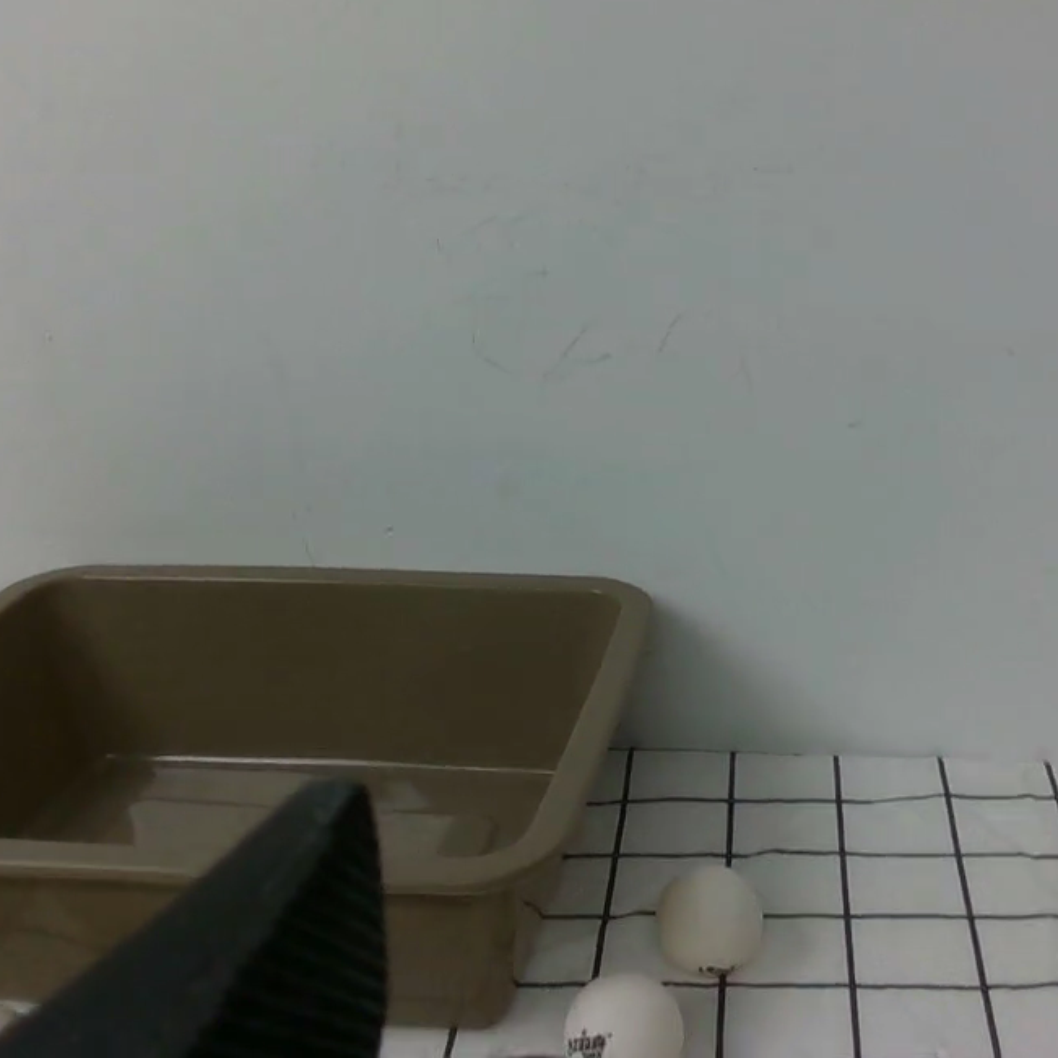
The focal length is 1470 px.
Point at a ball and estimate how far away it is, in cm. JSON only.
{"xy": [707, 917], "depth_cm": 53.9}
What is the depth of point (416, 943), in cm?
49.1
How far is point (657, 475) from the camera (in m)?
0.647
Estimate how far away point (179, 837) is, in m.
0.646
